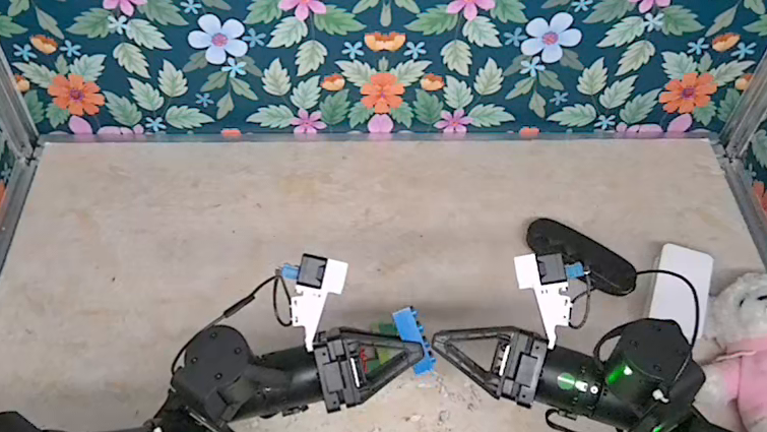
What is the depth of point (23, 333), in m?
1.000
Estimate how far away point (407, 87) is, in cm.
118.8
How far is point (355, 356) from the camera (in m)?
0.700
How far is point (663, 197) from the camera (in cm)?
115.0
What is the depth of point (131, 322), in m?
1.014
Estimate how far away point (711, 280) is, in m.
0.990
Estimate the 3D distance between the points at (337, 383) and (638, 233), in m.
0.625
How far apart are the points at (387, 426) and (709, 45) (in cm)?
74.7
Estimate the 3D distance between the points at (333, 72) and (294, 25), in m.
0.105
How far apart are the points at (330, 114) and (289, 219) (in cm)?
20.3
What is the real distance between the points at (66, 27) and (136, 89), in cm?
14.3
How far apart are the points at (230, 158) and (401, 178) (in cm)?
28.0
